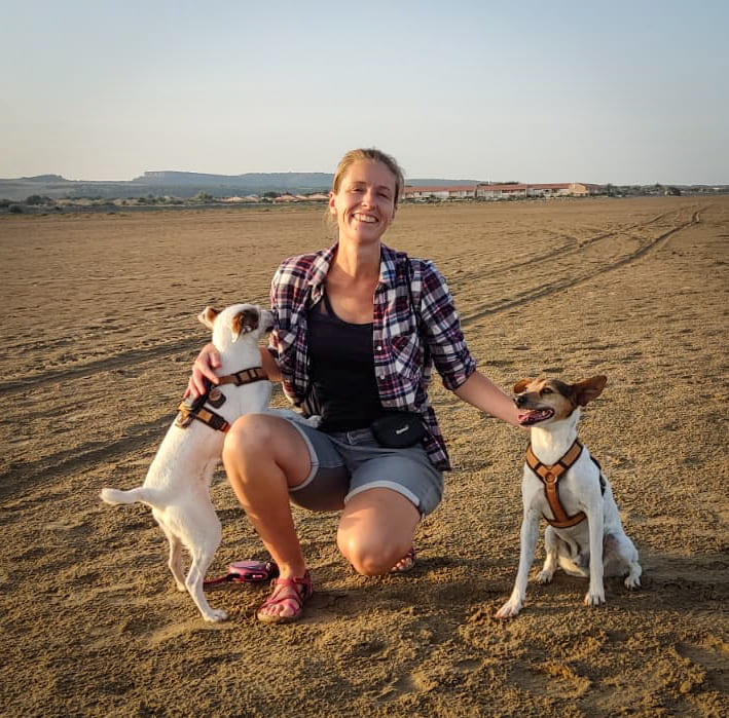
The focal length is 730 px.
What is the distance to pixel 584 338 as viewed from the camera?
27.2 ft

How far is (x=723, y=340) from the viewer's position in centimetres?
792

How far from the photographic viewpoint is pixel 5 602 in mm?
3441

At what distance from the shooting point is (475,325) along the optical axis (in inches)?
370

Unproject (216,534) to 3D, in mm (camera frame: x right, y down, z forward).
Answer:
(-677, 803, 3344)

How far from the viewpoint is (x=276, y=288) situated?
3838mm

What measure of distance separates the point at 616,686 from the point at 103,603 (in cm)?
228

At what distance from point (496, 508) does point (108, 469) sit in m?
2.61

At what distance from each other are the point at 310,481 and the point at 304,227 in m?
27.3

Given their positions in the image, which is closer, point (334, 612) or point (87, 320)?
point (334, 612)

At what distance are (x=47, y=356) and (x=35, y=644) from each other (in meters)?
5.48

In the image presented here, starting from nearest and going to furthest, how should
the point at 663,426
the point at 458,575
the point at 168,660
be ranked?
the point at 168,660 < the point at 458,575 < the point at 663,426

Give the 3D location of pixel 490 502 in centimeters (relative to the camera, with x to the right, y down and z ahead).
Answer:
(75, 86, 435)

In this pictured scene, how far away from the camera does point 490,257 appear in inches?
681

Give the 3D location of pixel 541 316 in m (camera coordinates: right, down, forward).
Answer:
(2.36, -0.56, 9.75)

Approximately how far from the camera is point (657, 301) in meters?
10.6

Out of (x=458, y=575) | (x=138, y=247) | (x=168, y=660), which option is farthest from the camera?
(x=138, y=247)

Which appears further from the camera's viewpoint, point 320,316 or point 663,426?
point 663,426

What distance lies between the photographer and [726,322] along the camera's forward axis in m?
8.91

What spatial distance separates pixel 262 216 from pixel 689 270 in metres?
31.1

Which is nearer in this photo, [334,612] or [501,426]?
[334,612]

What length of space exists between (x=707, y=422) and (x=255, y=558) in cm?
351

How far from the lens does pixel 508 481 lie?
4.63 metres
